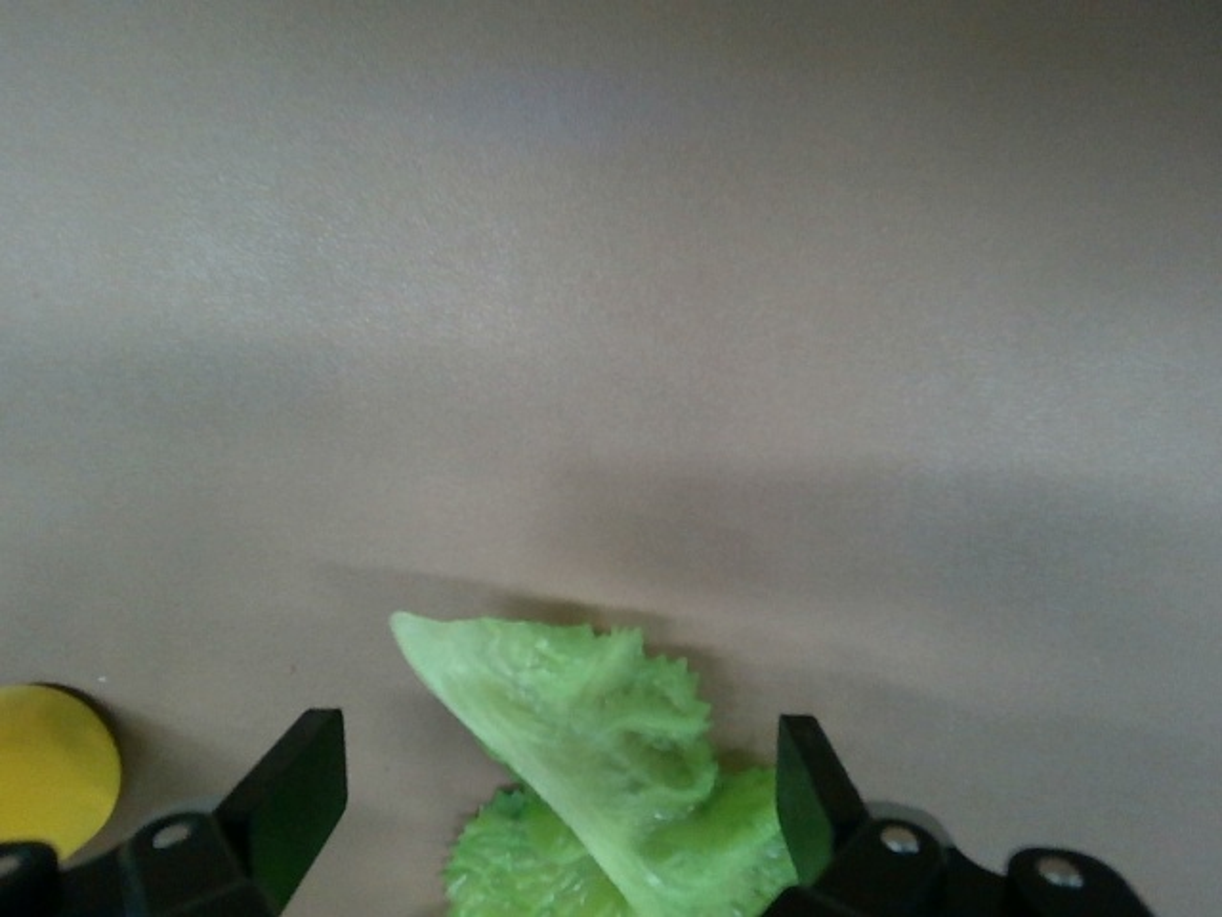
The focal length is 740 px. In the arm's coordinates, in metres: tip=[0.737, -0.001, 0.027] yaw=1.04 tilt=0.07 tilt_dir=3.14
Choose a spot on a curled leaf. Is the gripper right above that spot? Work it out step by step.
Curled leaf: pixel (592, 765)
Where the gripper would land: (567, 730)
Offset right in the picture ≈ 0.006 m
Offset up in the picture ≈ -0.006 m
Picture right, in the arm's axes = (cos(yaw), sin(yaw)) = (cos(1.04), sin(1.04)) = (0.506, 0.862)
Picture up, in the arm's axes = (-sin(yaw), cos(yaw)) = (-0.862, 0.506)
Move = offset right × picture right + offset up × picture up = 0.006 × (0.506, 0.862) + (-0.006) × (-0.862, 0.506) = (0.008, 0.002) m
New position = tip + move = (0.737, -0.001) + (0.008, 0.002) = (0.745, 0.001) m
Distance to move = √(0.008² + 0.002²) = 0.008 m
Lined up (within 0.02 m)? 0.008 < 0.02, so yes
